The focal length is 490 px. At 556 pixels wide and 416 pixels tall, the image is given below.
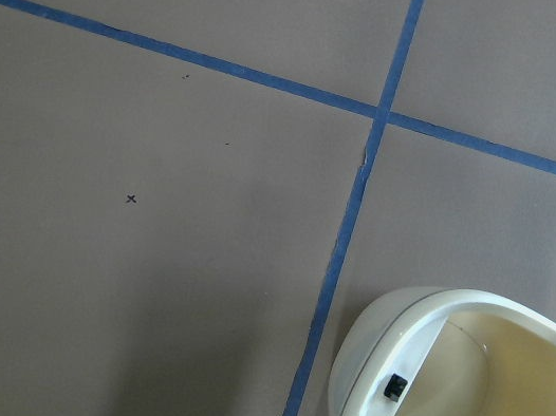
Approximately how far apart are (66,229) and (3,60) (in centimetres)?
15.1

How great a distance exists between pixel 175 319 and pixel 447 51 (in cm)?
30.6

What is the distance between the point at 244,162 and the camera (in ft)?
1.278

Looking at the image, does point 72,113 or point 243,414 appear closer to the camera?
point 243,414

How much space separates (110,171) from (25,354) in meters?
0.152

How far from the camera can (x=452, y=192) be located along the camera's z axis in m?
0.383

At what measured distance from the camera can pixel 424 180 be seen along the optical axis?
0.385m

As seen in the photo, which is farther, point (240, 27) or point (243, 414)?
point (240, 27)

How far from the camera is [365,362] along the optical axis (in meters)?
0.245

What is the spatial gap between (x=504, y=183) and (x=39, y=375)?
1.273ft

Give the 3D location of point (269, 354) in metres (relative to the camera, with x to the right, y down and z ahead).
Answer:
(-0.007, 0.111, 0.375)

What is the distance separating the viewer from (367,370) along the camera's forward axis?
241 millimetres

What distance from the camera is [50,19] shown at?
0.405 m

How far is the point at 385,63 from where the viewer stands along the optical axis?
1.295ft

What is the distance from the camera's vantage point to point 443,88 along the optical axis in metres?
0.391

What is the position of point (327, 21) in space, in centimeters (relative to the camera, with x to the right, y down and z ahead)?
(4.1, -15.5, 40.0)

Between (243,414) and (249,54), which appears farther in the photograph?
(249,54)

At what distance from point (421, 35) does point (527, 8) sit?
9.4 cm

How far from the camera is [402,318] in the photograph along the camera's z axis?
0.245 meters

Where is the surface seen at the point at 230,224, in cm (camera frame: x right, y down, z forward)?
(-3.7, 1.3, 38.5)

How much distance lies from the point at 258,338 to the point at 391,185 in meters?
0.158
